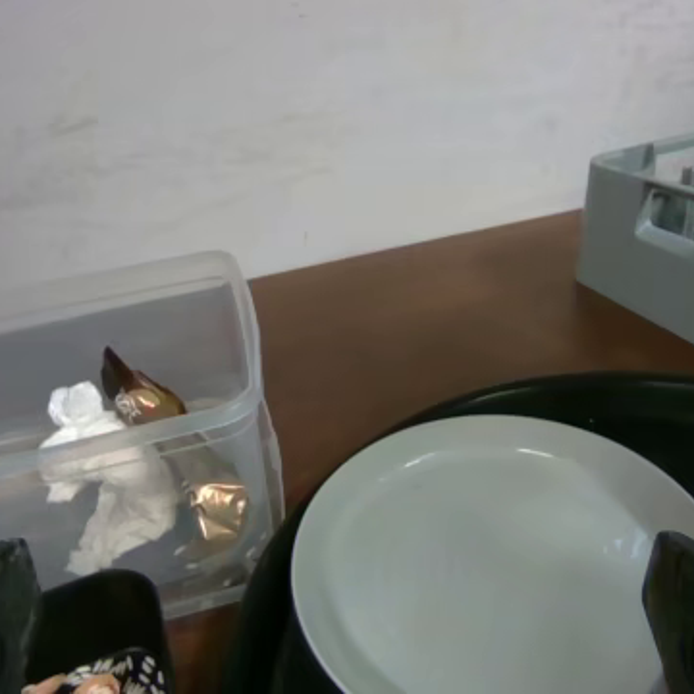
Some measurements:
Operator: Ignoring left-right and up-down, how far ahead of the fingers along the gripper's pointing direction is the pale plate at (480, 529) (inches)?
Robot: 6.7 in
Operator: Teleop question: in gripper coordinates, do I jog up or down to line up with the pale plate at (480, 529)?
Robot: down
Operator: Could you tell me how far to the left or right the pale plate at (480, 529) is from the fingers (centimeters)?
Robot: right: 6.7 cm
